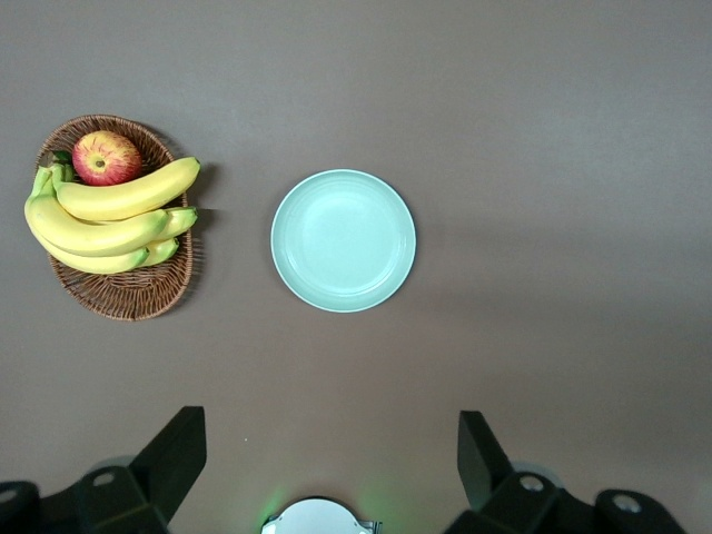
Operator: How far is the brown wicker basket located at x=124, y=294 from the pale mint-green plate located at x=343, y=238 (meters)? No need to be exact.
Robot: Close to 0.33 meters.
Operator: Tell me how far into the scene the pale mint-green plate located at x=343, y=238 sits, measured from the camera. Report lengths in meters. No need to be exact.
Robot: Approximately 0.61 meters.
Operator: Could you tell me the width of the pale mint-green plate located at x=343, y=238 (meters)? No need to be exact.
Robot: 0.20 meters or so.
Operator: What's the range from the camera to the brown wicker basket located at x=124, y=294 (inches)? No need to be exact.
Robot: The camera is 25 inches from the brown wicker basket located at x=124, y=294.
